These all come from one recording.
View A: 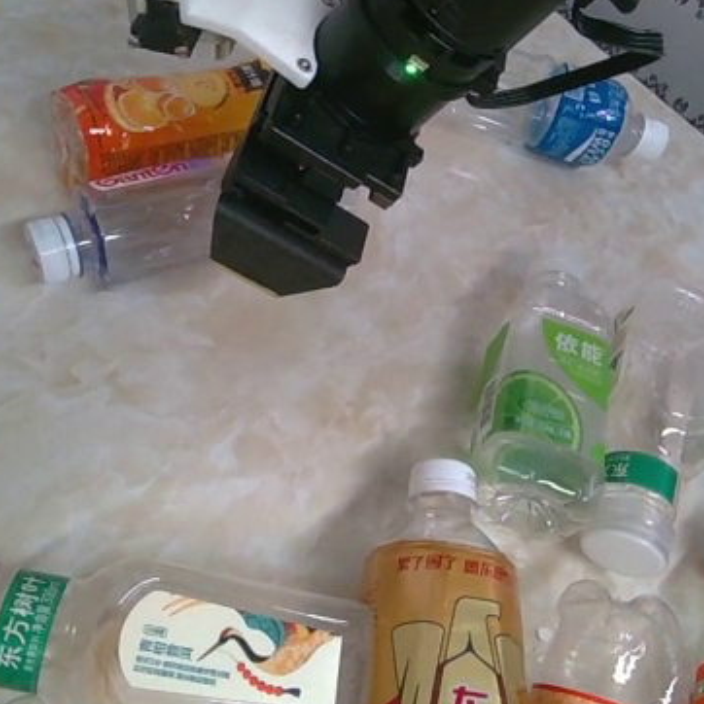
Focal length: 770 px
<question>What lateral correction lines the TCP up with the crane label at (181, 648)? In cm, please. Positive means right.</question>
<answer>-5.3</answer>
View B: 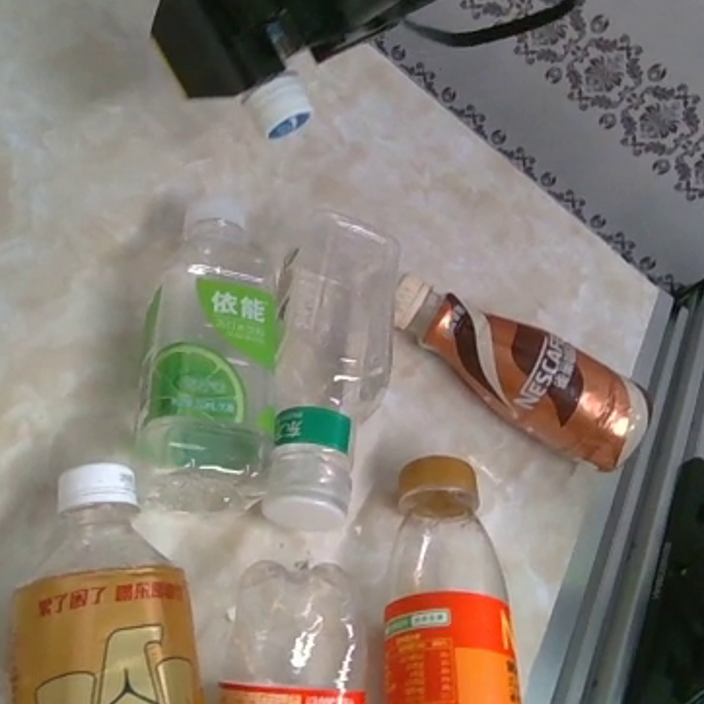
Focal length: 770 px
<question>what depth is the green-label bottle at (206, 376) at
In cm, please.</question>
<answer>33.0</answer>
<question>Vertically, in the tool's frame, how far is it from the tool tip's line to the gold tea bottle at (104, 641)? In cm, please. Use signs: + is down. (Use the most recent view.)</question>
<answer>14.2</answer>
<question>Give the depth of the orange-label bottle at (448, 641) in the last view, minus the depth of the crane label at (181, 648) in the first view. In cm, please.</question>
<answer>5.7</answer>
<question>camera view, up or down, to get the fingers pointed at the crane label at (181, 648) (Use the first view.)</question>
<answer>down</answer>
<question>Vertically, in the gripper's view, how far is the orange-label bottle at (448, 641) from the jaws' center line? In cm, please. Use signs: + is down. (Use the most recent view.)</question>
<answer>19.7</answer>
